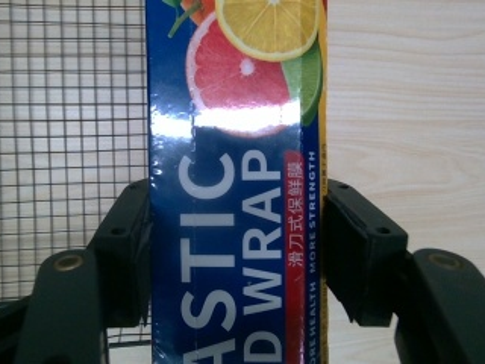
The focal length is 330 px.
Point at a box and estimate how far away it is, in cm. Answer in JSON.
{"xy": [237, 53], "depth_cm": 7.3}
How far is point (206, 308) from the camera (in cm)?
7.2
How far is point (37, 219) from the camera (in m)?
0.27
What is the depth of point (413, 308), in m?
0.06
